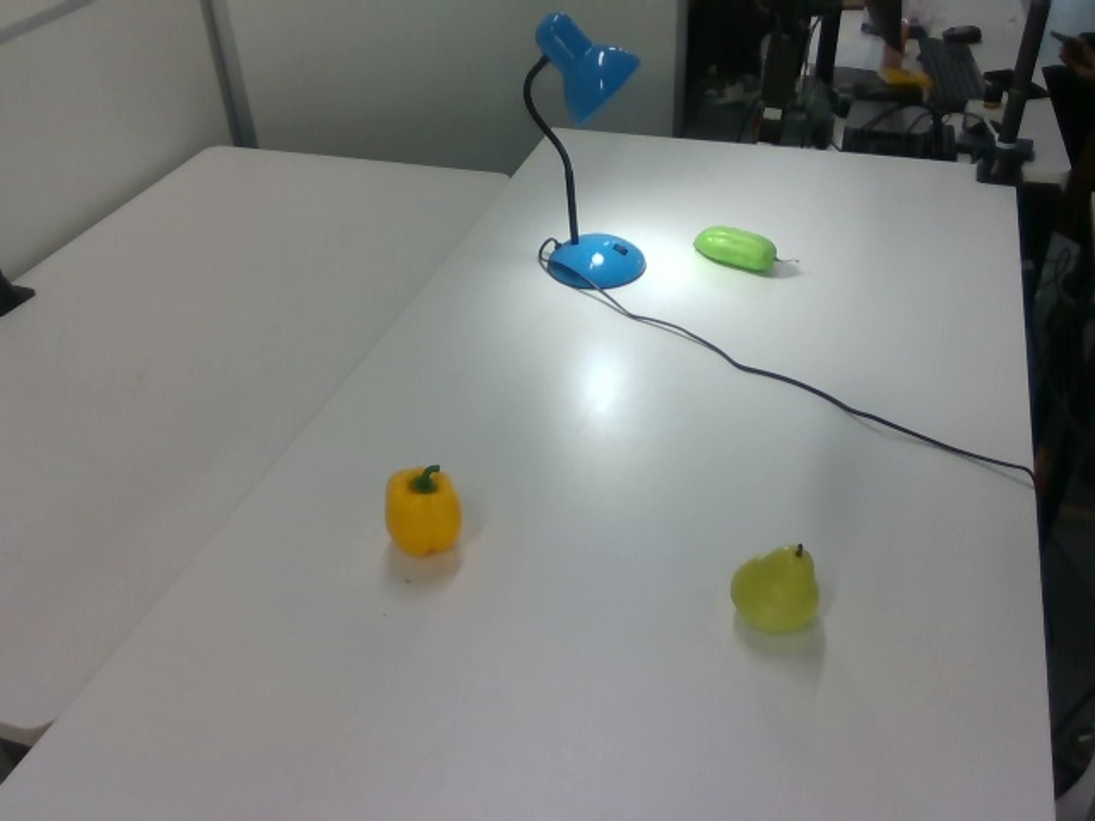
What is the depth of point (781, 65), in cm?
95.0
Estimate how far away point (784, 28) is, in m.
0.962
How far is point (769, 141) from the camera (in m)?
1.012
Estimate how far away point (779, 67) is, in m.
0.951
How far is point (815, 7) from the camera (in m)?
0.951
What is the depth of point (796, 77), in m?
0.979
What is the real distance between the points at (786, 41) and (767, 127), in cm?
8.4
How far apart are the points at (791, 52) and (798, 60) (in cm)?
4.2
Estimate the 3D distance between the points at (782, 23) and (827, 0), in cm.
4.3
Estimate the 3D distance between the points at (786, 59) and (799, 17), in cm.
4.2
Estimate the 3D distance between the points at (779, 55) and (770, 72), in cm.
1.6
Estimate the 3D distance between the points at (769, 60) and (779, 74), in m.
0.016
